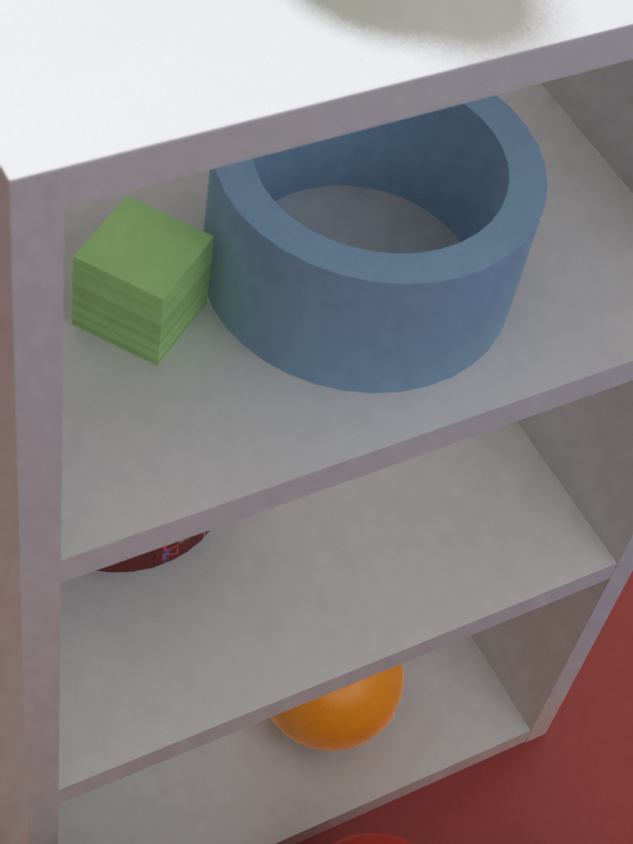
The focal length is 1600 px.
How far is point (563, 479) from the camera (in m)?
0.642
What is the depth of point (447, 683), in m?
0.746
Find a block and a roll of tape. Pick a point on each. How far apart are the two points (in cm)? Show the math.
Block: at (141, 279), depth ≈ 45.0 cm
Roll of tape: at (375, 297), depth ≈ 44.1 cm
Difference in the image plane ≈ 6.6 cm
Depth difference = 45.0 - 44.1 = 0.9 cm
Total distance = sqrt(difference in the image plane^2 + depth difference^2) = sqrt(6.6^2 + 0.9^2) = 6.7 cm
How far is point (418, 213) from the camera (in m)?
0.523
